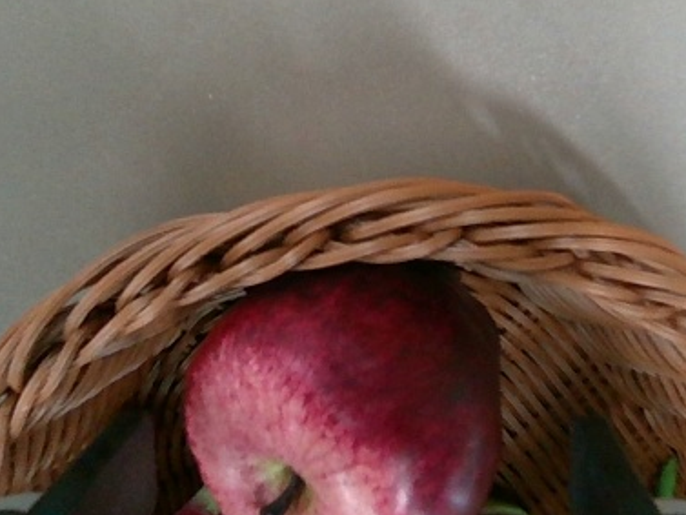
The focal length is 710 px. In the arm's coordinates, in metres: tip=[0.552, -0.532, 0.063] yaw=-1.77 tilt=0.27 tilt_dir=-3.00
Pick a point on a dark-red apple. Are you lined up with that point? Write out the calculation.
Dark-red apple: at (346, 448)
Where the gripper would land: (361, 456)
Gap right in the picture ≈ -0.003 m
Gap up in the picture ≈ 0.018 m
Picture right, in the arm's axes = (cos(yaw), sin(yaw)) = (cos(-1.77), sin(-1.77)) = (-0.198, -0.980)
Picture up, in the arm's axes = (-sin(yaw), cos(yaw)) = (0.980, -0.198)
Move = gap right × picture right + gap up × picture up = -0.003 × (-0.198, -0.980) + 0.018 × (0.980, -0.198) = (0.018, -0.001) m
New position = tip + move = (0.552, -0.532) + (0.018, -0.001) = (0.570, -0.533) m
Distance to move = √(0.018² + (-0.001)²) = 0.018 m
Lined up (within 0.02 m)? 0.018 < 0.02, so yes
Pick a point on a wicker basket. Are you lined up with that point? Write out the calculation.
Wicker basket: at (419, 224)
Where the gripper would land: (361, 456)
Gap right in the picture ≈ 0.015 m
Gap up in the picture ≈ 0.057 m
Picture right, in the arm's axes = (cos(yaw), sin(yaw)) = (cos(-1.77), sin(-1.77)) = (-0.198, -0.980)
Picture up, in the arm's axes = (-sin(yaw), cos(yaw)) = (0.980, -0.198)
Move = gap right × picture right + gap up × picture up = 0.015 × (-0.198, -0.980) + 0.057 × (0.980, -0.198) = (0.053, -0.026) m
New position = tip + move = (0.552, -0.532) + (0.053, -0.026) = (0.605, -0.558) m
Distance to move = √(0.053² + (-0.026)²) = 0.059 m
Lined up (within 0.02 m)? 0.059 ≥ 0.02, so no
